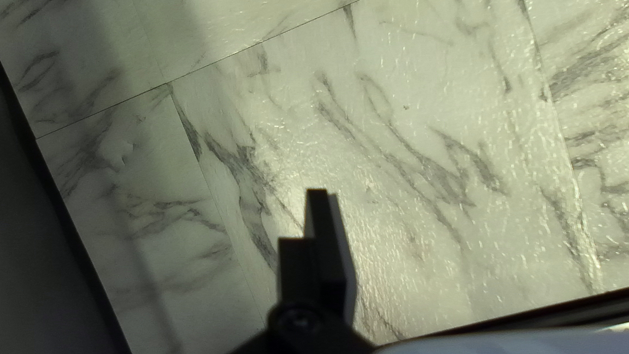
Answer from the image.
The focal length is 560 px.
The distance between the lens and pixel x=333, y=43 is 496 mm.
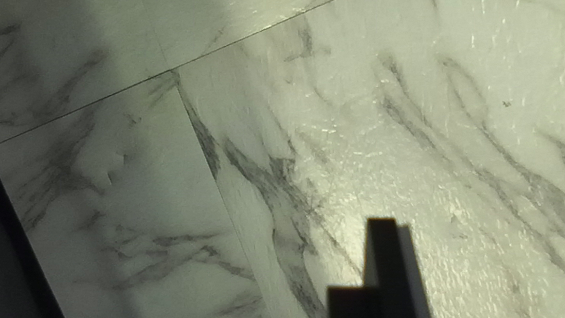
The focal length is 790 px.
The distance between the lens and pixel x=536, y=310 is 501 mm.
